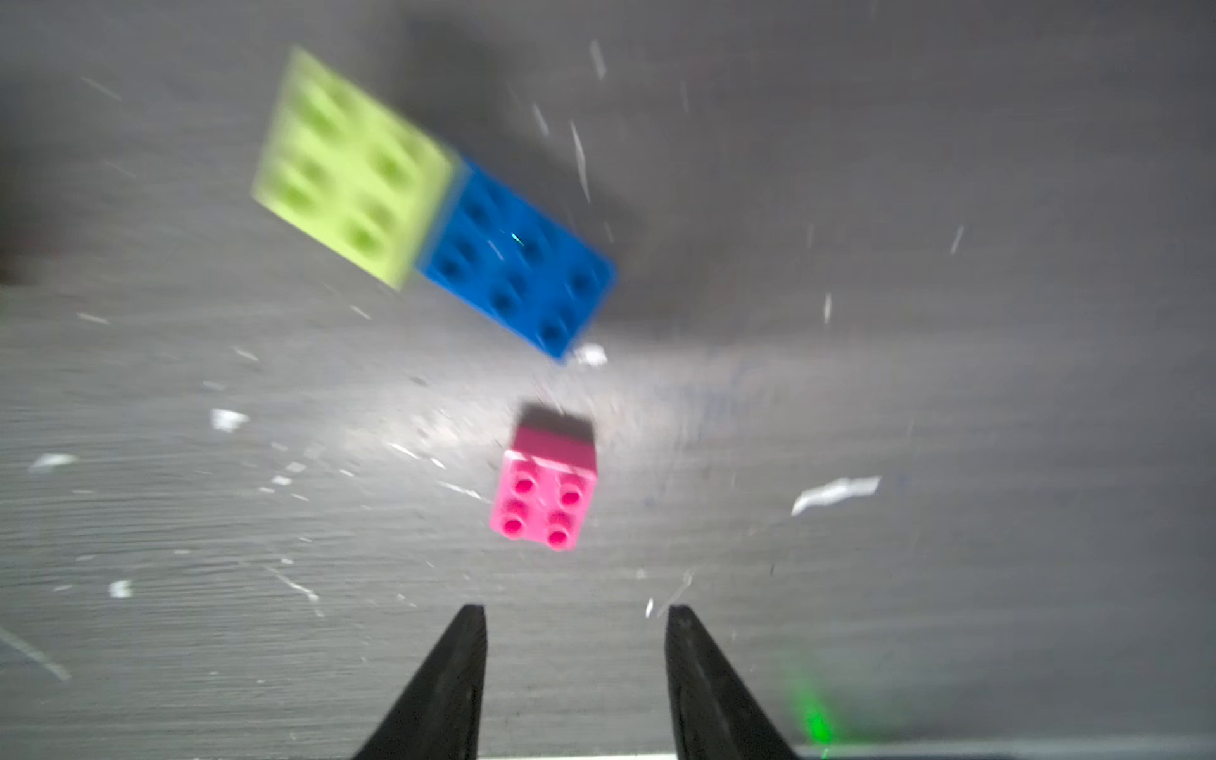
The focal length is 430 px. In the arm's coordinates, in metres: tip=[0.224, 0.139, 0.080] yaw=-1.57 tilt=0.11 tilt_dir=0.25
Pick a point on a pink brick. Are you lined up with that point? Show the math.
Pink brick: pixel (546, 484)
Spot straight below the gripper: (593, 484)
Offset right in the image ≈ -0.016 m
Offset up in the image ≈ 0.000 m
Image right, in the arm's axes = (cos(yaw), sin(yaw)) = (cos(-1.57), sin(-1.57)) = (0.001, -1.000)
Image up, in the arm's axes = (-sin(yaw), cos(yaw)) = (1.000, 0.001)
Move = offset right * image right + offset up * image up = -0.016 * (0.001, -1.000) + 0.000 * (1.000, 0.001) = (0.000, 0.016) m
New position = tip + move = (0.224, 0.139) + (0.000, 0.016) = (0.224, 0.155) m
Distance to move = sqrt(0.000^2 + 0.016^2) = 0.016 m
Lined up (within 0.02 m)? 0.016 < 0.02, so yes
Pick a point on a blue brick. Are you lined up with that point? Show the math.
Blue brick: pixel (504, 259)
Spot straight below the gripper: (593, 484)
Offset right in the image ≈ -0.025 m
Offset up in the image ≈ 0.069 m
Image right, in the arm's axes = (cos(yaw), sin(yaw)) = (cos(-1.57), sin(-1.57)) = (0.001, -1.000)
Image up, in the arm's axes = (-sin(yaw), cos(yaw)) = (1.000, 0.001)
Move = offset right * image right + offset up * image up = -0.025 * (0.001, -1.000) + 0.069 * (1.000, 0.001) = (0.069, 0.025) m
New position = tip + move = (0.224, 0.139) + (0.069, 0.025) = (0.293, 0.164) m
Distance to move = sqrt(0.069^2 + 0.025^2) = 0.073 m
Lined up (within 0.02 m)? 0.073 >= 0.02, so no
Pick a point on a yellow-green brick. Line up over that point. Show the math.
Yellow-green brick: pixel (356, 175)
Spot straight below the gripper: (593, 484)
Offset right in the image ≈ -0.051 m
Offset up in the image ≈ 0.087 m
Image right, in the arm's axes = (cos(yaw), sin(yaw)) = (cos(-1.57), sin(-1.57)) = (0.001, -1.000)
Image up, in the arm's axes = (-sin(yaw), cos(yaw)) = (1.000, 0.001)
Move = offset right * image right + offset up * image up = -0.051 * (0.001, -1.000) + 0.087 * (1.000, 0.001) = (0.087, 0.051) m
New position = tip + move = (0.224, 0.139) + (0.087, 0.051) = (0.311, 0.190) m
Distance to move = sqrt(0.087^2 + 0.051^2) = 0.101 m
Lined up before moving (within 0.02 m)? 0.101 >= 0.02, so no
